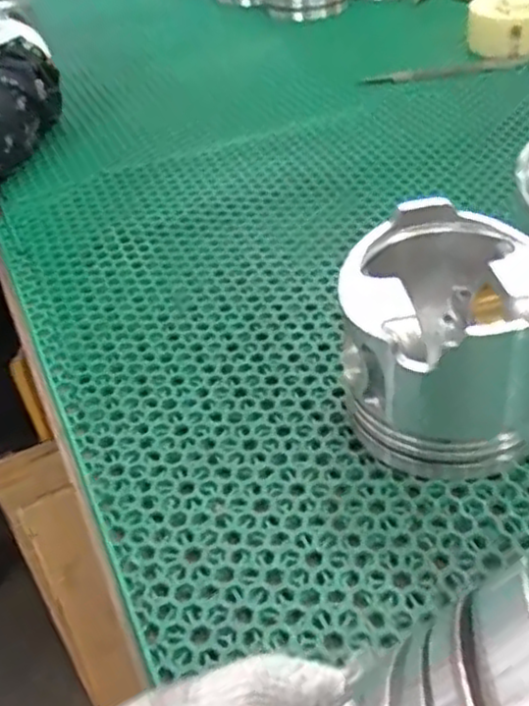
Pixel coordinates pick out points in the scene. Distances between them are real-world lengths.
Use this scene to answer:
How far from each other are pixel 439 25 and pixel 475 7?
12.9 cm

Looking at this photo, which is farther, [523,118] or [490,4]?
[490,4]

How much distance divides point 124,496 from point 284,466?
87 millimetres

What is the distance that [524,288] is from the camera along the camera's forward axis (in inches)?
13.55

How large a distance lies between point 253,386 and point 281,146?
1.032 feet

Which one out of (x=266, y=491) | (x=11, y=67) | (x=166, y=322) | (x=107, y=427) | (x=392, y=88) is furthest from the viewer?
(x=392, y=88)

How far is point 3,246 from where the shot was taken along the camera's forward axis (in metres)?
0.592

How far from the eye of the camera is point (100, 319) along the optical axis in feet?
1.654

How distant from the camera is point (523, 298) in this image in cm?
34.1

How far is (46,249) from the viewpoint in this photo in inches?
22.67

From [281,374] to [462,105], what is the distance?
1.358ft

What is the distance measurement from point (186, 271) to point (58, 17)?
63.4 centimetres

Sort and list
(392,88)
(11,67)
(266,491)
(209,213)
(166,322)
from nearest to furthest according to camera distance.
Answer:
(266,491) → (166,322) → (209,213) → (11,67) → (392,88)

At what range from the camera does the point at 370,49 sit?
912mm

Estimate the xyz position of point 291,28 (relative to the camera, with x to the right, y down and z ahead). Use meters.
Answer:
(0.036, -0.422, 0.942)

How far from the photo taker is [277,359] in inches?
17.84

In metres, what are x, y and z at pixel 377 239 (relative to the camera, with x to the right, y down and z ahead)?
(0.060, -0.061, 0.382)

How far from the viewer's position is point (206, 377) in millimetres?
449

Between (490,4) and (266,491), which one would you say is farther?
(490,4)

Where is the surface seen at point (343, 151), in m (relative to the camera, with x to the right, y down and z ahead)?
(0.074, -0.187, 0.666)

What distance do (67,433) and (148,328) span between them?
9.8cm

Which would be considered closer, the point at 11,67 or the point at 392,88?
the point at 11,67

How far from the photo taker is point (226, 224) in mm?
589
